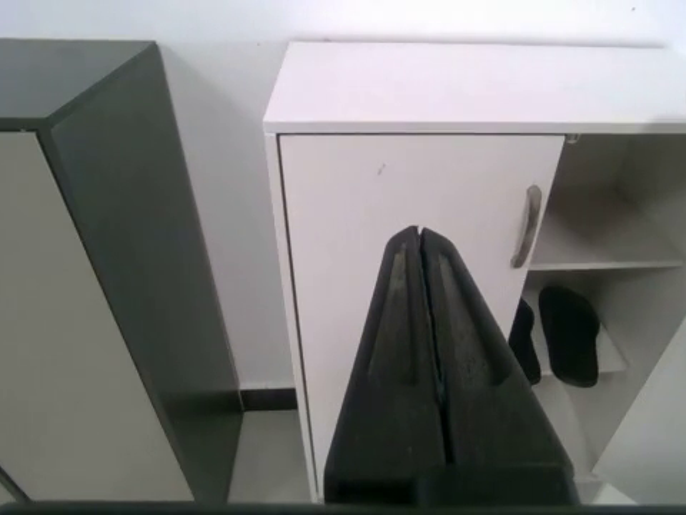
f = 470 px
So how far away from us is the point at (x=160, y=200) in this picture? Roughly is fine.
The point at (x=160, y=200) sits about 67 centimetres away.

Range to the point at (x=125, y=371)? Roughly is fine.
61 centimetres.

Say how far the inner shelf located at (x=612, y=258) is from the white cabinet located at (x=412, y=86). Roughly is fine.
That's roughly 35 centimetres.

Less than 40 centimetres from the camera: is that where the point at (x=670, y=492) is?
no

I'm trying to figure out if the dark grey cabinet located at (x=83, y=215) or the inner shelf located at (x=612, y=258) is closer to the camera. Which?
Going with the dark grey cabinet.

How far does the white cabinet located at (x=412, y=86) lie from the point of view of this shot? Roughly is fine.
The depth is 49 centimetres.

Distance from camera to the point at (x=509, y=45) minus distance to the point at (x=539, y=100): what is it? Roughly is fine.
The gap is 19 centimetres.

